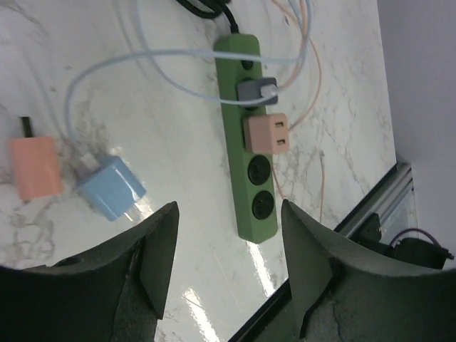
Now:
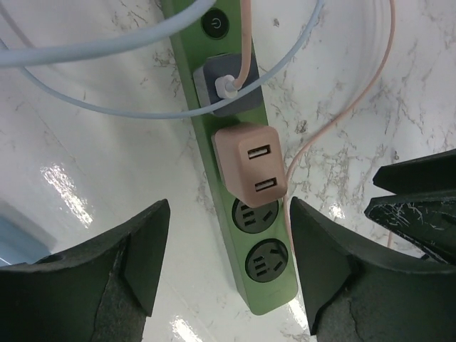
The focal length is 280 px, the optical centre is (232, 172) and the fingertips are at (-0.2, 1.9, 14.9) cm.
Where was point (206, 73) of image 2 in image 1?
[256, 83]
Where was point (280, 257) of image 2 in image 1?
[269, 203]
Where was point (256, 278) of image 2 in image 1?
[257, 216]
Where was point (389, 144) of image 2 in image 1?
[318, 147]
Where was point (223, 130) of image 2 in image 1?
[254, 116]
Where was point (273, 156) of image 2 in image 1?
[284, 128]
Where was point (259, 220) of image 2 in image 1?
[260, 176]
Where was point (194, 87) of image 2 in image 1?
[235, 91]
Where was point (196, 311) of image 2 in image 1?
[213, 246]
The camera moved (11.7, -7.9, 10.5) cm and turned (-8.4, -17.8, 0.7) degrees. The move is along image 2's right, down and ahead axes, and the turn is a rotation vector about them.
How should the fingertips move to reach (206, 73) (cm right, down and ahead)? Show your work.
Match in image 1: (256, 83)
Lens distortion: small
Corrected for the turn = (256, 83) rotated by (8.4, 17.8, -0.7) degrees = (352, 24)
Disparity in x = 352 - 206 = 146 px
Pixels from centre = 352 - 232 = 120 px
Depth = (focal length · move right - pixels from centre · move ahead) / disparity = (280 · 11.7 - 120 · 10.5) / 146 = (3276 - 1260) / 146 = 2016 / 146 = 13.8 cm
Right of the camera = (x - centre x) · depth / focal length = (206 - 232) · 13.8 / 280 = -1.3 cm
Down from the camera = (y - centre y) · depth / focal length = (73 - 172) · 13.8 / 280 = -4.9 cm
From the fingertips = (right, down, depth) - fingertips = (-1.3, -4.9, 13.8) - (-0.2, 1.9, 14.9) = (-1.1, -6.8, -1.1) cm
Between the fingers? no
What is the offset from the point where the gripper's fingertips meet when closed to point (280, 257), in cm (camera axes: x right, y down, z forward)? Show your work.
Match in image 1: (269, 203)
Lens distortion: small
Corrected for the turn = (269, 203) rotated by (8.4, 17.8, -0.7) degrees = (364, 161)
Disparity in y = 161 - 257 = -96 px
Pixels from centre = 161 - 172 = -11 px
Depth = (focal length · move down - pixels from centre · move ahead) / disparity = (280 · (-7.9) - (-11) · 10.5) / (-96) = (-2212 - (-115.5)) / (-96) = -2096.5 / (-96) = 21.8 cm
Right of the camera = (x - centre x) · depth / focal length = (280 - 232) · 21.8 / 280 = 3.7 cm
Down from the camera = (y - centre y) · depth / focal length = (257 - 172) · 21.8 / 280 = 6.6 cm
From the fingertips = (right, down, depth) - fingertips = (3.7, 6.6, 21.8) - (-0.2, 1.9, 14.9) = (3.9, 4.7, 6.9) cm
Between the fingers? no
